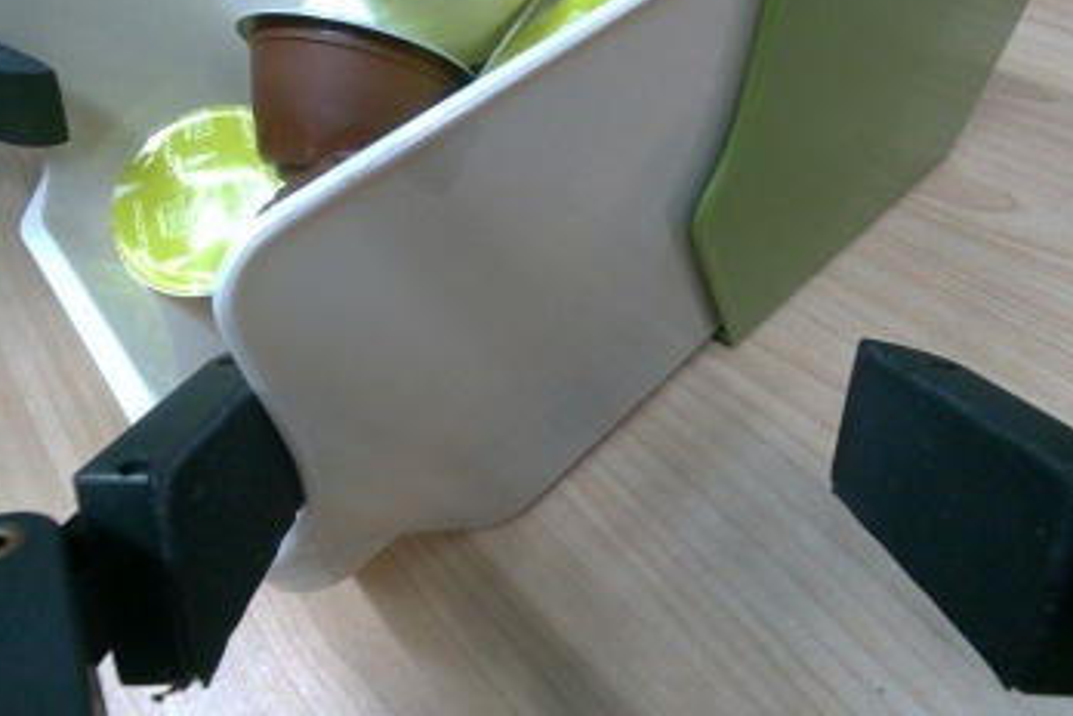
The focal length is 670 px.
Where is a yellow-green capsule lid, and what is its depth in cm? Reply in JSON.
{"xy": [195, 186], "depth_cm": 16.0}
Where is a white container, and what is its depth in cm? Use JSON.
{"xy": [464, 303], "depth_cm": 8.7}
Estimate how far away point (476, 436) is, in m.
0.115
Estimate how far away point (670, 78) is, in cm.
8.7
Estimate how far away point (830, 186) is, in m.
0.162
